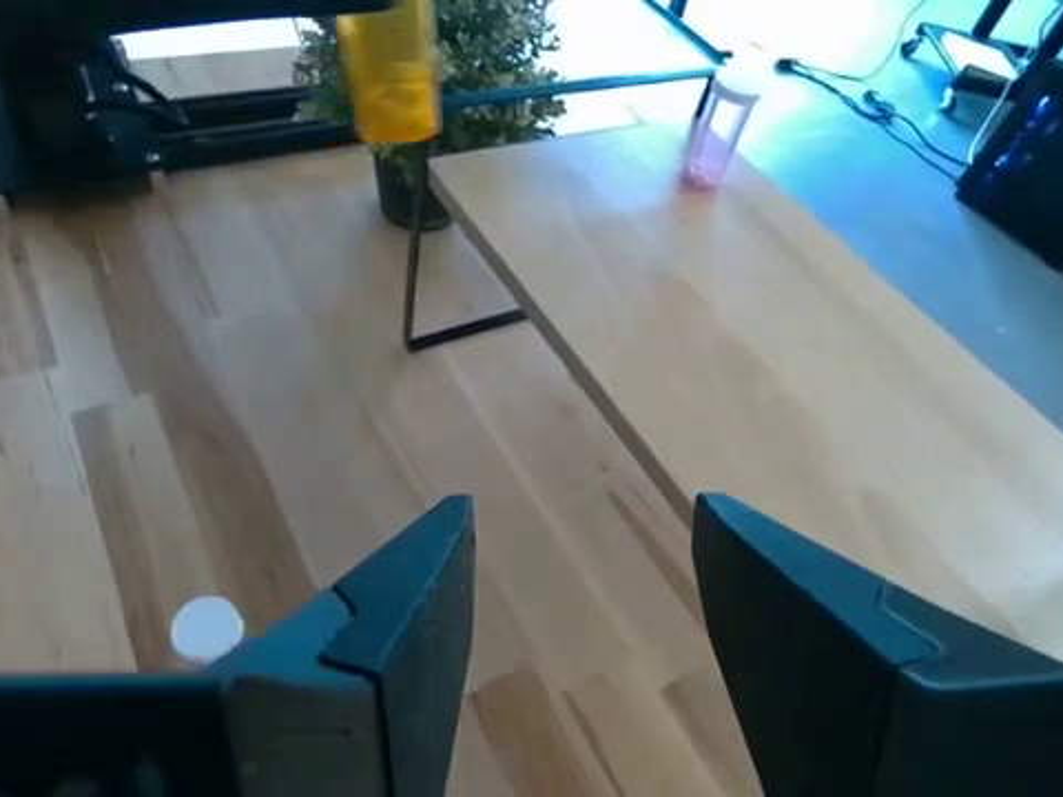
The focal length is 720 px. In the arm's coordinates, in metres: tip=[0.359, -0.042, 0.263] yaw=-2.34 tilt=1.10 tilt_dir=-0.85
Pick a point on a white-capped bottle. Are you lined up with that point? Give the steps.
White-capped bottle: pixel (207, 632)
Spot straight below the gripper: below the picture
Error right in the picture ≈ -0.114 m
Error up in the picture ≈ 0.066 m
Picture right, in the arm's axes = (cos(yaw), sin(yaw)) = (cos(-2.34), sin(-2.34)) = (-0.696, -0.718)
Picture up, in the arm's axes = (-sin(yaw), cos(yaw)) = (0.718, -0.696)
Move = error right × picture right + error up × picture up = -0.114 × (-0.696, -0.718) + 0.066 × (0.718, -0.696) = (0.127, 0.036) m
Target = tip + move = (0.359, -0.042) + (0.127, 0.036) = (0.486, -0.006) m
Distance to move = √(0.127² + 0.036²) = 0.132 m
Lined up (within 0.02 m)? 0.132 ≥ 0.02, so no
